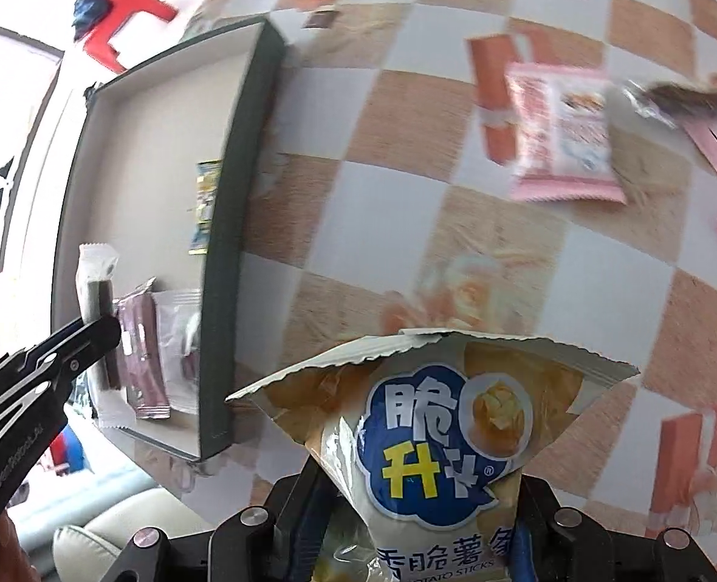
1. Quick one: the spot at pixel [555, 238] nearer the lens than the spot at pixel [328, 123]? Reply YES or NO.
YES.
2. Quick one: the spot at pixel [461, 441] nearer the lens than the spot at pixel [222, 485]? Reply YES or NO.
YES.
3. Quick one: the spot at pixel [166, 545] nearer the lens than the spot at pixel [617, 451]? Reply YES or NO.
YES.
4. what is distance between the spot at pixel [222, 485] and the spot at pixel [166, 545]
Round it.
6 inches.
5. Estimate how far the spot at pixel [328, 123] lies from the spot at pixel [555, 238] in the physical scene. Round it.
5 inches.
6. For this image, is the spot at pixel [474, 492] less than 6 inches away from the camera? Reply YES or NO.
YES.
